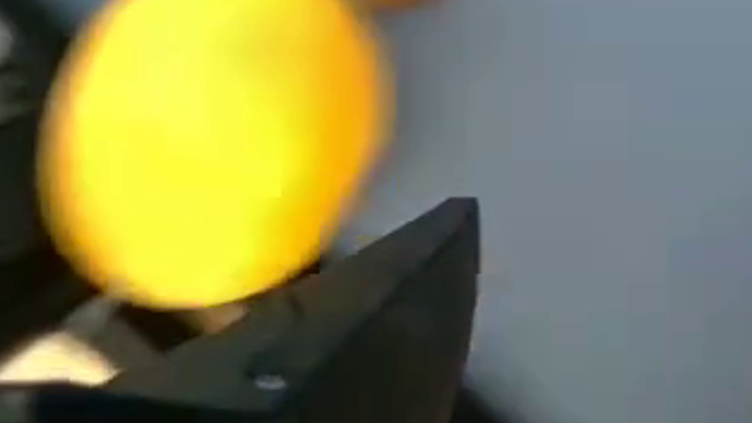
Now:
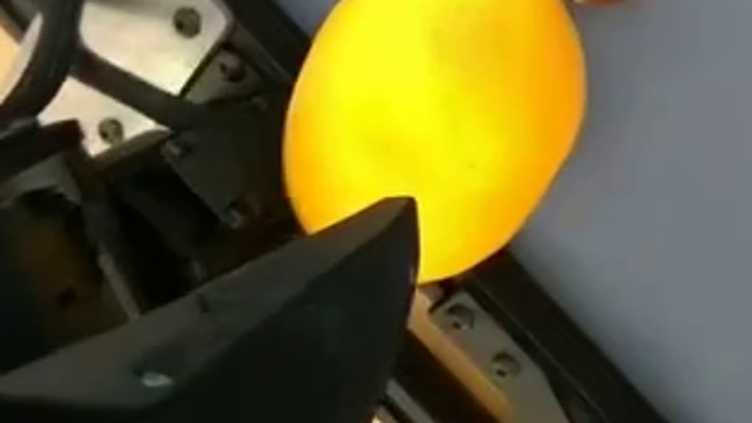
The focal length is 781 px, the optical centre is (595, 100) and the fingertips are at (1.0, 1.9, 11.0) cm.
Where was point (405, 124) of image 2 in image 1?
[176, 137]
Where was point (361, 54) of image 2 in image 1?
[124, 64]
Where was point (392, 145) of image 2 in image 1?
[164, 159]
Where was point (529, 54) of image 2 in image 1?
[315, 59]
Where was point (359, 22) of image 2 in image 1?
[122, 33]
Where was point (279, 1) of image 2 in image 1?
[51, 15]
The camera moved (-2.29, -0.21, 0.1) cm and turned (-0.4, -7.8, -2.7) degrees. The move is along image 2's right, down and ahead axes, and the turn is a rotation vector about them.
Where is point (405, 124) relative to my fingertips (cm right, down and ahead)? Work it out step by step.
In image 1: (176, 137)
Lens distortion: small
Without the rotation = (176, 137) rotated by (0.4, 7.8, 2.7) degrees = (303, 113)
Parallax in x = 303 - 405 = -102 px
Pixels from centre = 303 - 595 = -292 px
Depth = (focal length * move right - pixels from centre * move ahead) / parallax = (781 * (-2.29) - (-292) * 0.1) / (-102) = (-1788.49 - (-29.2)) / (-102) = -1759.29 / (-102) = 17.2 cm
Right of the camera = (x - centre x) * depth / focal length = (405 - 595) * 17.2 / 781 = -4.2 cm
Down from the camera = (y - centre y) * depth / focal length = (124 - 100) * 17.2 / 781 = 0.5 cm
Offset = (right, down, depth) - fingertips = (-4.2, 0.5, 17.2) - (1.0, 1.9, 11.0) = (-5.2, -1.4, 6.2) cm
Between the fingers? no
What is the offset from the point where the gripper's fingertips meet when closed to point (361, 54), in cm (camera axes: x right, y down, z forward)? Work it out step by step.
In image 1: (124, 64)
Lens distortion: small
Without the rotation = (124, 64) rotated by (0.4, 7.8, 2.7) degrees = (261, 43)
Parallax in x = 261 - 361 = -100 px
Pixels from centre = 261 - 595 = -334 px
Depth = (focal length * move right - pixels from centre * move ahead) / parallax = (781 * (-2.29) - (-334) * 0.1) / (-100) = (-1788.49 - (-33.4)) / (-100) = -1755.09 / (-100) = 17.6 cm
Right of the camera = (x - centre x) * depth / focal length = (361 - 595) * 17.6 / 781 = -5.3 cm
Down from the camera = (y - centre y) * depth / focal length = (54 - 100) * 17.6 / 781 = -1.0 cm
Offset = (right, down, depth) - fingertips = (-5.3, -1.0, 17.6) - (1.0, 1.9, 11.0) = (-6.3, -2.9, 6.6) cm
Between the fingers? no
